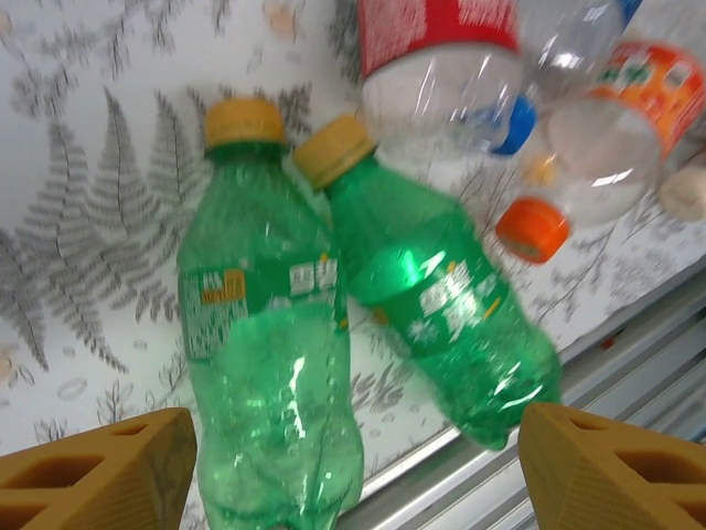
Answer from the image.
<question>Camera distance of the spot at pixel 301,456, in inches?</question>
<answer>5.7</answer>
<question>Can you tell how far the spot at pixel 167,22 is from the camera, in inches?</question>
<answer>6.8</answer>
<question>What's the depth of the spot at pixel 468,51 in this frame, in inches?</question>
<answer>5.7</answer>
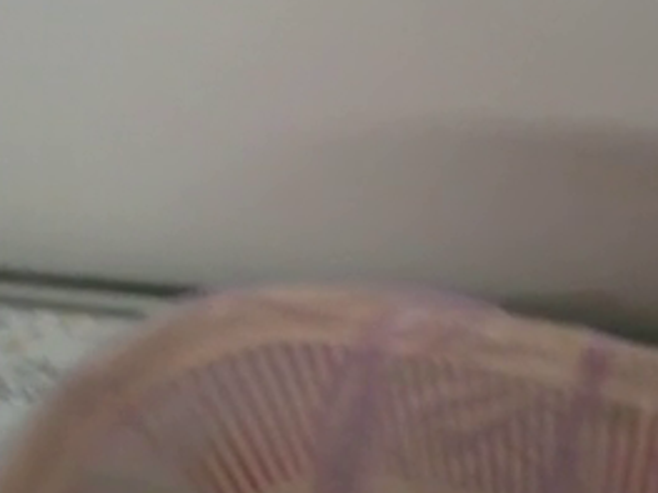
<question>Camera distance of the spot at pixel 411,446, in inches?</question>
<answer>13.0</answer>
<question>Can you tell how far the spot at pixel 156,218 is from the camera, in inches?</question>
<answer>26.3</answer>
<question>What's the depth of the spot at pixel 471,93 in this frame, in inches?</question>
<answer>20.1</answer>
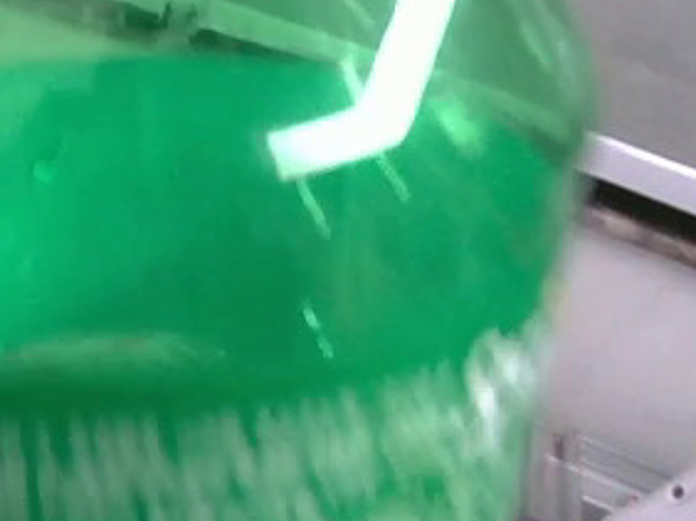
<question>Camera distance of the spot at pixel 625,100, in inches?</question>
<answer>28.4</answer>
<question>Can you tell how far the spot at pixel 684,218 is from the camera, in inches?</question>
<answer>30.0</answer>
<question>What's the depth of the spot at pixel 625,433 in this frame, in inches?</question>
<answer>33.3</answer>
